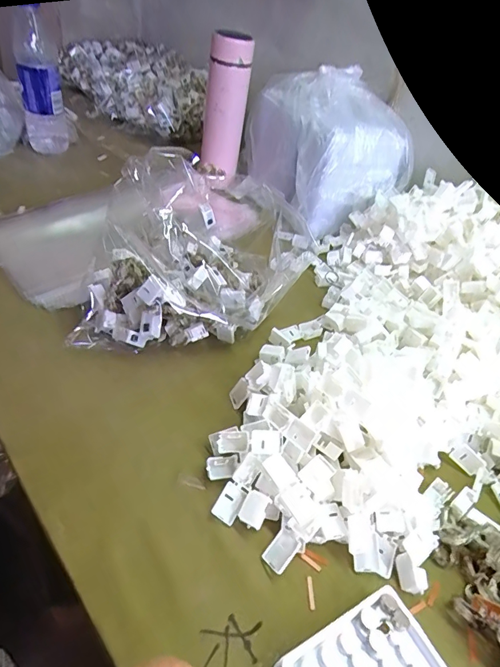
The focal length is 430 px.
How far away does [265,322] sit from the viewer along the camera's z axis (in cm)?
52.1

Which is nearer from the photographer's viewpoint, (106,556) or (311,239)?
(106,556)

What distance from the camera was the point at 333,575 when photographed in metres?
0.321

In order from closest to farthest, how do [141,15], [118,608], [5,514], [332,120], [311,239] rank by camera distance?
[118,608], [332,120], [311,239], [5,514], [141,15]

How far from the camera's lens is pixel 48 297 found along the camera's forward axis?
1.584 feet

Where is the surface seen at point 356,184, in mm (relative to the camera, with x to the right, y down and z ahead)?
(155, -217, 626)

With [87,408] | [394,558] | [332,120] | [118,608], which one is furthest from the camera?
[332,120]

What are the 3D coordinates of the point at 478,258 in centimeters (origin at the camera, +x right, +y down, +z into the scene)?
(27.4, -9.0, 51.6)

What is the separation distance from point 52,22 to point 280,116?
0.577 meters

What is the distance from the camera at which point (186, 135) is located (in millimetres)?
840

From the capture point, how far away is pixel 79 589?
0.290 m

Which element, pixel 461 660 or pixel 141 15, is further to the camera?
pixel 141 15

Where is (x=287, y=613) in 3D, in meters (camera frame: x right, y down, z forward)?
(0.026, 0.195, 0.300)

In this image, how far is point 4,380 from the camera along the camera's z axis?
398mm

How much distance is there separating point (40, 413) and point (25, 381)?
0.039m

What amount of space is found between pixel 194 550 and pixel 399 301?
38.5 centimetres

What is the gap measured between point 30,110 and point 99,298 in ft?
1.580

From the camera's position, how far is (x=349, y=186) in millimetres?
618

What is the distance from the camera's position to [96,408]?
0.399 metres

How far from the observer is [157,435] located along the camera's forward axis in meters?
0.385

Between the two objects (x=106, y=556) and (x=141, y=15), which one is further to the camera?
(x=141, y=15)

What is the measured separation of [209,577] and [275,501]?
0.071 m

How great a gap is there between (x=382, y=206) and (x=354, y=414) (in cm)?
35.8
